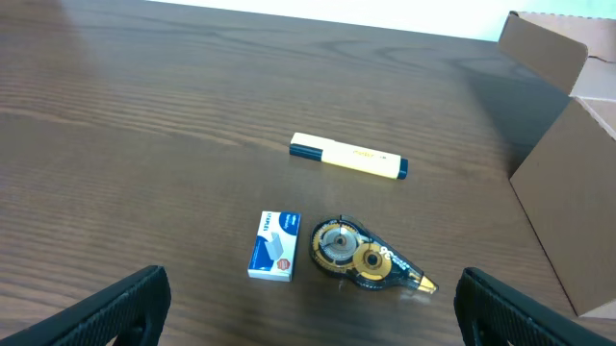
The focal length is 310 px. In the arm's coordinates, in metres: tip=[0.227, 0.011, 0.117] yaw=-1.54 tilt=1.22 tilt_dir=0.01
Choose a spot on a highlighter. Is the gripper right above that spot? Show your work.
Highlighter: at (315, 148)
Going straight down, the gripper lands: below the image
Offset right in the image ~ 0.013 m
Offset up in the image ~ 0.190 m
Image right, in the arm's axes = (cos(yaw), sin(yaw)) = (cos(-1.54), sin(-1.54)) = (0.031, -1.000)
Image up, in the arm's axes = (-sin(yaw), cos(yaw)) = (1.000, 0.031)
Move = offset right * image right + offset up * image up = 0.013 * (0.031, -1.000) + 0.190 * (1.000, 0.031) = (0.190, -0.007) m
Target = tip + move = (0.227, 0.011) + (0.190, -0.007) = (0.417, 0.004) m
Distance to move = sqrt(0.190**2 + (-0.007)**2) = 0.190 m
Lined up (within 0.02 m)? 0.190 >= 0.02, so no
